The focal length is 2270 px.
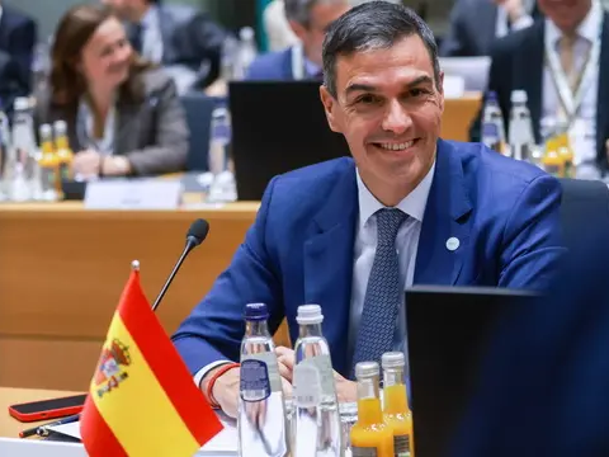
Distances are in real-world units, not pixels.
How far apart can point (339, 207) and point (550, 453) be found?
3.76 m

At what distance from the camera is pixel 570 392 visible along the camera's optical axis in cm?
81

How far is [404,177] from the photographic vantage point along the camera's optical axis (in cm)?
442

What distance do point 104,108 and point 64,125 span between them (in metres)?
0.60

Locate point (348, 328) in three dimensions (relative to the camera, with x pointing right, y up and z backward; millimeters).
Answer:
(86, -195, -4445)

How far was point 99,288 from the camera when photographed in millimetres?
7018

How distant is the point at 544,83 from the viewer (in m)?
8.87

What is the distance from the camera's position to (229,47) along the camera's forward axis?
544 inches

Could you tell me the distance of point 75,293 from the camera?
7064mm

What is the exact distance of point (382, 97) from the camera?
14.6 feet

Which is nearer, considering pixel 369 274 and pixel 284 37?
pixel 369 274

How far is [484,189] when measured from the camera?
4.45m

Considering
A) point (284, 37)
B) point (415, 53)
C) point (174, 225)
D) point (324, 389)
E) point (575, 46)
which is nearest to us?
point (324, 389)

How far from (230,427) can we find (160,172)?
5.16 metres

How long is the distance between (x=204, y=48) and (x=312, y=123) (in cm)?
804

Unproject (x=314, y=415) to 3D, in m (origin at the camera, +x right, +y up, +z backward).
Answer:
(0.01, -0.27, -3.24)

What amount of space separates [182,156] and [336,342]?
4693 mm

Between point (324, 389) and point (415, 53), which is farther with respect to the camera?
point (415, 53)

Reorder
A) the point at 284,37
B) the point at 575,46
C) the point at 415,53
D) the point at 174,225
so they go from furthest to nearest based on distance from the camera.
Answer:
the point at 284,37
the point at 575,46
the point at 174,225
the point at 415,53

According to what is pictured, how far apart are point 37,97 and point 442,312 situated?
714cm

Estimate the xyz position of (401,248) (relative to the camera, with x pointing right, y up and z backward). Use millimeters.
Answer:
(191, -39, -4465)

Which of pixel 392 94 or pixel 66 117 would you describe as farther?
pixel 66 117

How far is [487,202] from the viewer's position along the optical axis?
4389 mm
